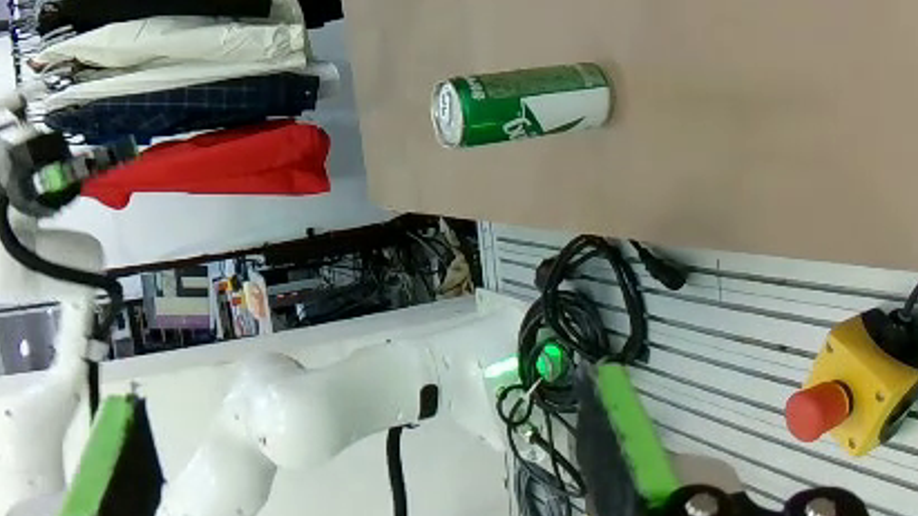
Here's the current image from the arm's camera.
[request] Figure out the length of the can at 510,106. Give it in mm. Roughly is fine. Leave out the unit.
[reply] 139
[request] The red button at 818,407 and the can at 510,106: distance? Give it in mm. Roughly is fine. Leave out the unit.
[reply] 309
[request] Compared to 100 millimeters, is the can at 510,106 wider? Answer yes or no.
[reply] No.
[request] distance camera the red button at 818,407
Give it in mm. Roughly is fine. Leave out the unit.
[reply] 475
